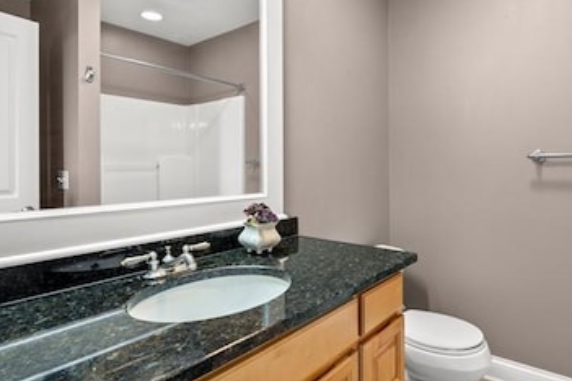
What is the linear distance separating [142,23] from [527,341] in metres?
2.22

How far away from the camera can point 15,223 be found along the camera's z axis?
963mm

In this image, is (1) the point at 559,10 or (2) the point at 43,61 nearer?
(2) the point at 43,61

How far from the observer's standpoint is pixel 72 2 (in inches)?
41.9

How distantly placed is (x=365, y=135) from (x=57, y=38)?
1.51 m

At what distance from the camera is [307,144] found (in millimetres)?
1756

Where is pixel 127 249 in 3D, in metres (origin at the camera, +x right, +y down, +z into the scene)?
(-0.43, 0.16, 1.11)

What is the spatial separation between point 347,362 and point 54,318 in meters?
0.69

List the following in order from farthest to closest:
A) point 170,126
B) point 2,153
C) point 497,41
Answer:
point 497,41, point 170,126, point 2,153

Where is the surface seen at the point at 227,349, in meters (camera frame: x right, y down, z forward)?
(-0.10, 0.27, 0.68)

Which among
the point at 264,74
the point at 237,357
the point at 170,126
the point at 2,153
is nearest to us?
the point at 237,357

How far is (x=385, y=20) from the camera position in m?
2.21

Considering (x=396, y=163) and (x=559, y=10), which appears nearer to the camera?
(x=559, y=10)

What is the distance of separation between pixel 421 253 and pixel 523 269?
544 millimetres

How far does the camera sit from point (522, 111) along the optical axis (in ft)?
5.83

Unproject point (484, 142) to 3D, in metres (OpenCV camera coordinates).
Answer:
(1.08, -0.26, 1.90)

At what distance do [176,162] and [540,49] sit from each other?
1.78 metres

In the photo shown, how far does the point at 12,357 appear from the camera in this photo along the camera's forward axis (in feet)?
2.25

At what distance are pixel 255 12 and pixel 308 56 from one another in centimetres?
34

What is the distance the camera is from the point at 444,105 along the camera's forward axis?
2037mm

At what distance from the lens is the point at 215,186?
1.41 metres

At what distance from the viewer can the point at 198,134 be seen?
1.34 m

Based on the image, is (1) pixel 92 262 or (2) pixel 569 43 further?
(2) pixel 569 43
